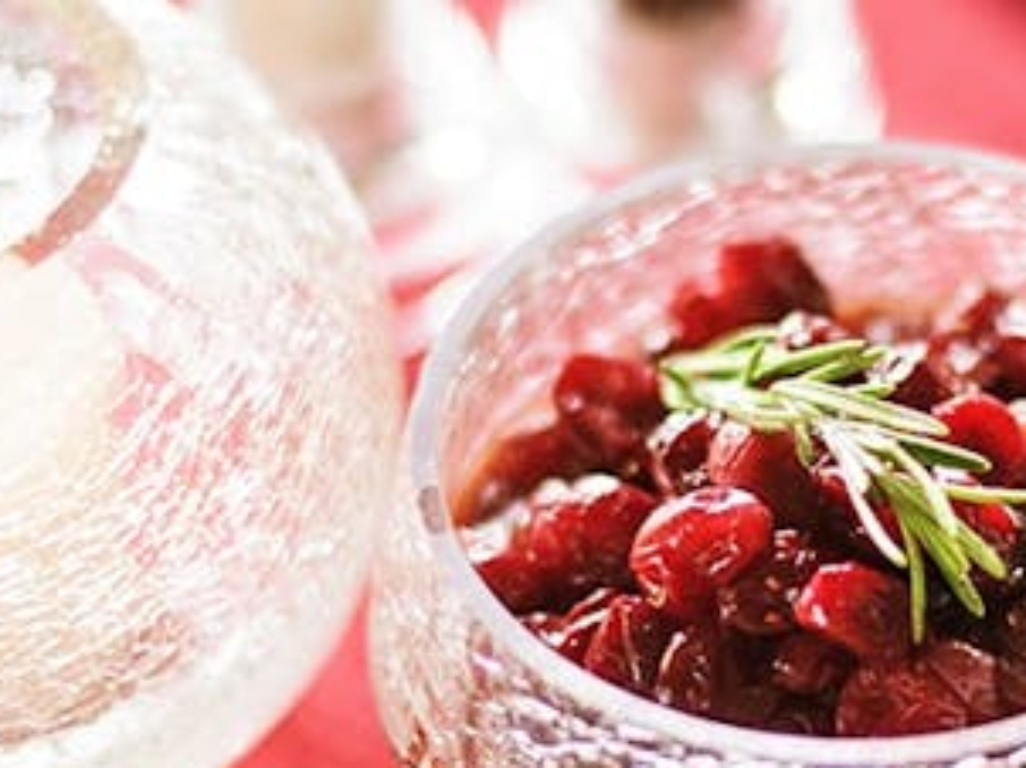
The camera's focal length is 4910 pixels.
- Tell me if the rosemary sprig near x=857, y=450 is beyond 100 cm from the camera.
- no
- Tell me if pixel x=11, y=117 is beyond 130 cm from the camera.
- no
- Tell me if pixel x=589, y=722 is beyond 100 cm from the camera.
- no
- Tell me if pixel x=1014, y=511 is beyond 100 cm from the camera.
- no
- Tell me if pixel x=823, y=596 is beyond 100 cm from the camera.
- no
- If I drew a straight line from the rosemary sprig near x=857, y=450 to pixel x=1014, y=511, how long would it be?
- Best guess: 2.2 cm.
- What is the direct line distance between pixel x=823, y=596 and pixel x=589, y=722?
- About 3.3 cm.
